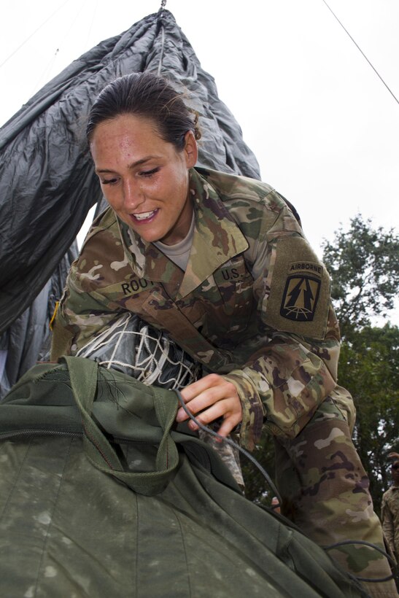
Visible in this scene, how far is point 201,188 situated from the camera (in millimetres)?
1771

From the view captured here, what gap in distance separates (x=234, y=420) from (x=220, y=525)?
1.13 feet

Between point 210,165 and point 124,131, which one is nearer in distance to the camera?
point 124,131

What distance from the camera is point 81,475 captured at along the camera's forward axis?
947 mm

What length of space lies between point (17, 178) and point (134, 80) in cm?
144

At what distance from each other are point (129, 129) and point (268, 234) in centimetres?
50

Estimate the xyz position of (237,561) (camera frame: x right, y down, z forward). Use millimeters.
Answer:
(56, 388, 830)

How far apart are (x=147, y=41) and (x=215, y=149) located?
1.18 m

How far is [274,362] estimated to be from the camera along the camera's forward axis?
1.49 m

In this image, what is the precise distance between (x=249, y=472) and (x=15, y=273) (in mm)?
7680

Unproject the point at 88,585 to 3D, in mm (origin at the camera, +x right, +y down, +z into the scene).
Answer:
(-139, 358, 701)

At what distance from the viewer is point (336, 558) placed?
132cm

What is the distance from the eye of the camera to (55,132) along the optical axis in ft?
9.97

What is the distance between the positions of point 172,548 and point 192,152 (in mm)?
1242

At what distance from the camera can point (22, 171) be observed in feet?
9.64

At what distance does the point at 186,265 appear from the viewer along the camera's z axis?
1.80 meters

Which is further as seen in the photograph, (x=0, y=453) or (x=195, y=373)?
(x=195, y=373)

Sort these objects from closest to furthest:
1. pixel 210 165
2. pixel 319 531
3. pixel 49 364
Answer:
1. pixel 49 364
2. pixel 319 531
3. pixel 210 165

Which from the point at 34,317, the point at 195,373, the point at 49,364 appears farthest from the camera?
the point at 34,317

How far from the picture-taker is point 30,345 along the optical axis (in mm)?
3945

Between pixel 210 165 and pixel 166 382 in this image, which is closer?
pixel 166 382

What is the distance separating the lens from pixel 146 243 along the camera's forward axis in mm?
1753

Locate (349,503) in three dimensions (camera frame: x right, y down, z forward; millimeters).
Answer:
(391, 532, 1458)
